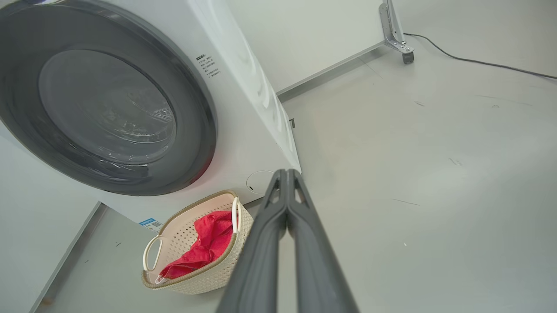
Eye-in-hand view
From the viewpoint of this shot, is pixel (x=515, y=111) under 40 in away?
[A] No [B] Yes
[B]
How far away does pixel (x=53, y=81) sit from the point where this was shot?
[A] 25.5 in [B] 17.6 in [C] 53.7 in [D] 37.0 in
[B]
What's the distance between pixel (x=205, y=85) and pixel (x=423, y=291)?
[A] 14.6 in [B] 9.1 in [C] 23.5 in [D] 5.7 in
[C]
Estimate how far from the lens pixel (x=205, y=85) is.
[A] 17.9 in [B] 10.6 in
[A]
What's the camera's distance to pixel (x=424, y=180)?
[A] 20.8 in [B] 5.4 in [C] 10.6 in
[A]
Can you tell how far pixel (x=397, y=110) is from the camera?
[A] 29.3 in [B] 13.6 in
[A]
